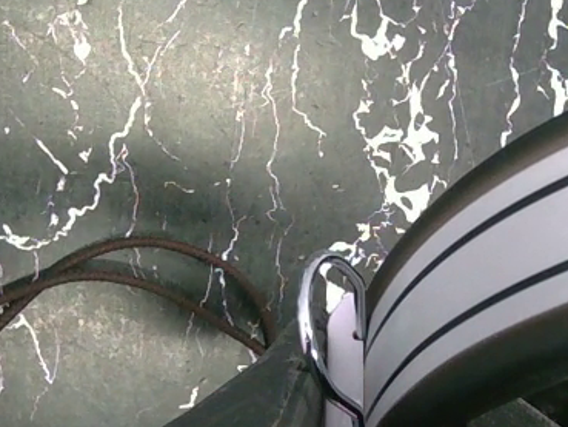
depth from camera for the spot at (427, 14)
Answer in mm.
340 millimeters

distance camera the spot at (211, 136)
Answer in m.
0.309 meters

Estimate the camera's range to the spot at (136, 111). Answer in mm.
296 millimeters

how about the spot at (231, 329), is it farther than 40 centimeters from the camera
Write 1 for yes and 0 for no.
0

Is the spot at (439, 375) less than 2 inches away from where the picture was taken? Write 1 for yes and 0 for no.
0

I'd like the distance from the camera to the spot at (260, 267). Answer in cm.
32.5 centimeters

